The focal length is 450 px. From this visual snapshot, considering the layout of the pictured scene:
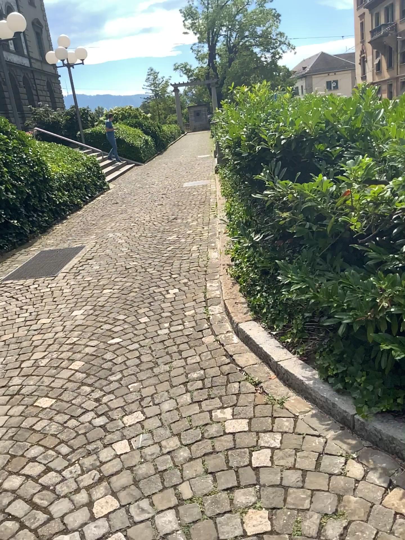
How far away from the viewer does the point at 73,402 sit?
8.30 ft

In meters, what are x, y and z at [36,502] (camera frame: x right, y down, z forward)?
(-0.69, 0.99, 1.87)

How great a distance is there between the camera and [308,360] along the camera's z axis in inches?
97.4

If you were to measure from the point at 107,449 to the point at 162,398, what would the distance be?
17.1 inches

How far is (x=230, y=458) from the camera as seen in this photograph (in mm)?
1953

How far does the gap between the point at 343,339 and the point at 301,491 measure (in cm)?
79

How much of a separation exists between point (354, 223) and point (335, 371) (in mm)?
738

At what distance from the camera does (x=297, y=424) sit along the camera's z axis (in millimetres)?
2094

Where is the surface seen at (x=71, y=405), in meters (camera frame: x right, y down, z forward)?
(-0.73, 0.79, 2.51)

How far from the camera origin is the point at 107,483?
1.91 m

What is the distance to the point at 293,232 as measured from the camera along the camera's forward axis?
270 cm

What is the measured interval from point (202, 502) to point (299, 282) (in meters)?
1.15

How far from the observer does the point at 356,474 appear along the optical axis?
5.72 feet

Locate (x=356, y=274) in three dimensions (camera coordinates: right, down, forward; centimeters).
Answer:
(72, 5, 208)

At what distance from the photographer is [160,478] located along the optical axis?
1897 millimetres

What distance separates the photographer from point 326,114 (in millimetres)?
2539

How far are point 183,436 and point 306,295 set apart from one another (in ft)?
3.08
